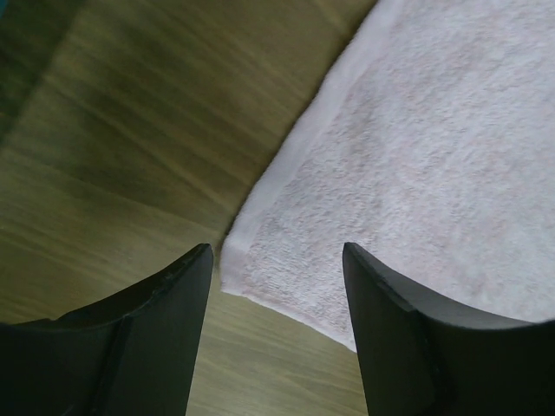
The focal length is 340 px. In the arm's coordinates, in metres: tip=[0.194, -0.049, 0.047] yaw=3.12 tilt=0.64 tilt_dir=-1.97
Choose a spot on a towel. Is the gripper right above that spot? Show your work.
Towel: at (416, 172)
Going straight down, the gripper lands at: (261, 222)
Error right in the image: about 0.087 m
Error up in the image: about 0.023 m
Image right, in the arm's axes = (cos(yaw), sin(yaw)) = (cos(3.12), sin(3.12)) = (-1.000, 0.022)
Image up, in the arm's axes = (-sin(yaw), cos(yaw)) = (-0.022, -1.000)
Move = error right * image right + error up * image up = 0.087 * (-1.000, 0.022) + 0.023 * (-0.022, -1.000) = (-0.088, -0.021) m
Goal = tip + move = (0.194, -0.049) + (-0.088, -0.021) = (0.106, -0.070) m
Length of the move = sqrt((-0.088)^2 + (-0.021)^2) = 0.090 m
Lined up (within 0.02 m)? 0.090 >= 0.02, so no
